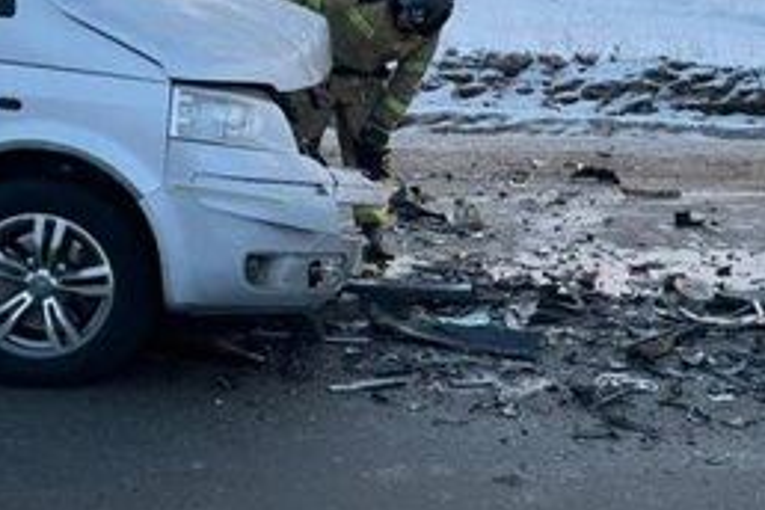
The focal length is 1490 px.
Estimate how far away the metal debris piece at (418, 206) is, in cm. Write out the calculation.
Opposite edges: (388, 205), (449, 216)
True span ≈ 32.2 cm
Apparent span = sqrt((449 - 388)^2 + (216 - 205)^2) = 62 px
Depth = focal length * true span / apparent span = 1490 * 32.2 / 62 = 773.8 cm
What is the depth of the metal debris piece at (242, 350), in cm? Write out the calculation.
Opposite edges: (209, 341), (268, 359)
True span ≈ 22.2 cm
Apparent span = sqrt((268 - 209)^2 + (359 - 341)^2) = 62 px
Depth = focal length * true span / apparent span = 1490 * 22.2 / 62 = 533.5 cm
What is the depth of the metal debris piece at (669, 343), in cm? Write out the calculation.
Opposite edges: (627, 358), (702, 329)
True span ≈ 30.1 cm
Apparent span = sqrt((702 - 627)^2 + (358 - 329)^2) = 80 px
Depth = focal length * true span / apparent span = 1490 * 30.1 / 80 = 560.6 cm
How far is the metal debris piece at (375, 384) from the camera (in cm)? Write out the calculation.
Opposite edges: (328, 389), (413, 379)
True span ≈ 29.3 cm
Apparent span = sqrt((413 - 328)^2 + (389 - 379)^2) = 86 px
Depth = focal length * true span / apparent span = 1490 * 29.3 / 86 = 507.6 cm
